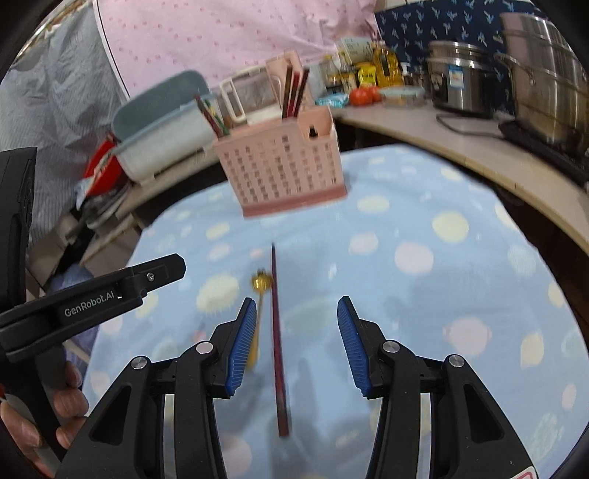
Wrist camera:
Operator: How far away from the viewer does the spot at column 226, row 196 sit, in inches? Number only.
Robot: 18.9
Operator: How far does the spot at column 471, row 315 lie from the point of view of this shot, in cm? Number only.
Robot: 16.3
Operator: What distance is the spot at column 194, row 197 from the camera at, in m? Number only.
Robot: 0.544
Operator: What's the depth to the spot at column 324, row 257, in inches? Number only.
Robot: 10.8
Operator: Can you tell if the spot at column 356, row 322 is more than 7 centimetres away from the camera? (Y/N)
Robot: Y
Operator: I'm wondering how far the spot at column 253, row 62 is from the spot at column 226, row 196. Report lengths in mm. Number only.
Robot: 717
